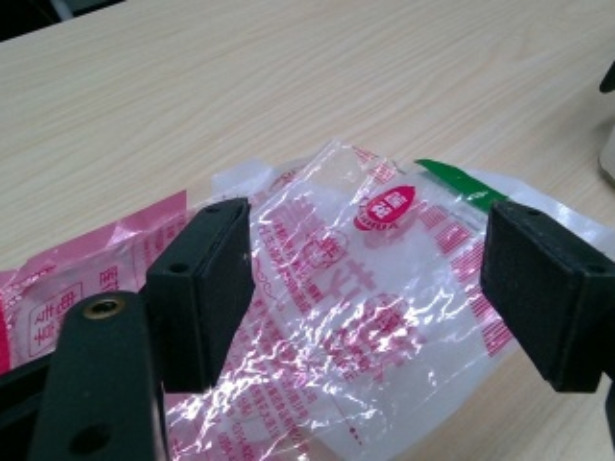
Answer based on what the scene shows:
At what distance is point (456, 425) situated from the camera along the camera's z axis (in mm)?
149

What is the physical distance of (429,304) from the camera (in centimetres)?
14.2

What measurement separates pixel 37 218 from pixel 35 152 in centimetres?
6.6

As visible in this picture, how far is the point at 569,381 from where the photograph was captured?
0.070 m

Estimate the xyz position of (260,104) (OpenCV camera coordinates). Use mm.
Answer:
(-32, -88, 296)

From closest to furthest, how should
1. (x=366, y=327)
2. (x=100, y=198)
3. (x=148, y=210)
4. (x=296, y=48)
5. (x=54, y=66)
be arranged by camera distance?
(x=366, y=327) → (x=148, y=210) → (x=100, y=198) → (x=296, y=48) → (x=54, y=66)

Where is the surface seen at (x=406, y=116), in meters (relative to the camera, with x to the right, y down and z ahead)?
(0.065, -0.075, 0.268)

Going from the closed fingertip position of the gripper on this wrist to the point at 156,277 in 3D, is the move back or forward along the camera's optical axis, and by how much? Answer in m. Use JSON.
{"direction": "back", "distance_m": 0.038}

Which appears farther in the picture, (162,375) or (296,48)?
(296,48)

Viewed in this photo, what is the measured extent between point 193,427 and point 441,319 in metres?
0.092

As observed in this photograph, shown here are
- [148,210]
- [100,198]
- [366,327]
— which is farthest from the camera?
[100,198]

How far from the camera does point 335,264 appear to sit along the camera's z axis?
16.7cm

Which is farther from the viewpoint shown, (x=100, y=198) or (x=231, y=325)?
(x=100, y=198)

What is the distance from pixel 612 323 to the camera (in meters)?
0.062

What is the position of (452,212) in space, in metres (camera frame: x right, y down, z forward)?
(0.057, -0.007, 0.159)

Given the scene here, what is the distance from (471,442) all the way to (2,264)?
0.784ft

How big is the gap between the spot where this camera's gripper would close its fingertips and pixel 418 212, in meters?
0.063

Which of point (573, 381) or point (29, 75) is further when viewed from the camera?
point (29, 75)

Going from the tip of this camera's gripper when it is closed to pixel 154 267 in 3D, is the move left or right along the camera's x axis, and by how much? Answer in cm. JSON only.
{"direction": "left", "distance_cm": 4.5}

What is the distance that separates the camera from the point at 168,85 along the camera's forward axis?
0.327 meters

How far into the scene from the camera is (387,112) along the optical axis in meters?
0.274

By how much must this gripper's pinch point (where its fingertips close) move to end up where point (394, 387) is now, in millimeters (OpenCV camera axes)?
(9, 49, 23)

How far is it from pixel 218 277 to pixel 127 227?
14.2 cm

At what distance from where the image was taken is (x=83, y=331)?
67 mm

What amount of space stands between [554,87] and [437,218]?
0.185 meters

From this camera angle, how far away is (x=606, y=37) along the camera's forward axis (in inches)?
11.94

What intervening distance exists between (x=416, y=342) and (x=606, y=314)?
0.080m
